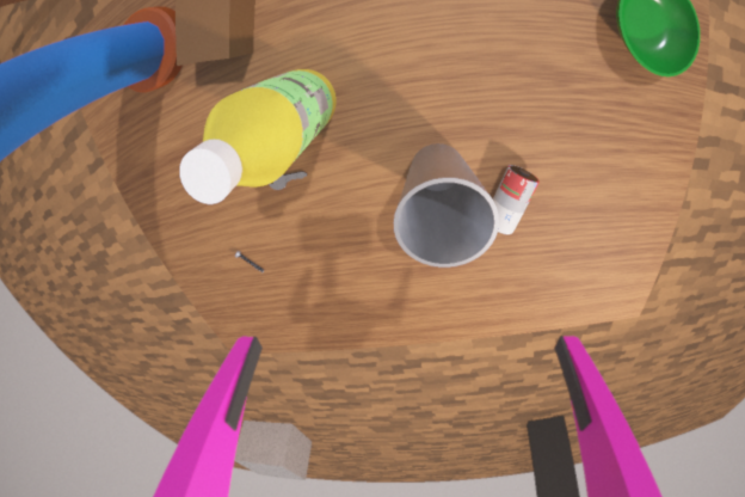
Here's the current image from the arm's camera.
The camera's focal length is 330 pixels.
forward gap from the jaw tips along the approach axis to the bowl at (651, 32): 22.6 centimeters
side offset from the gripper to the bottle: left 7.9 centimeters
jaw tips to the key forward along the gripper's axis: 23.8 centimeters
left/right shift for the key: left 12.3 centimeters
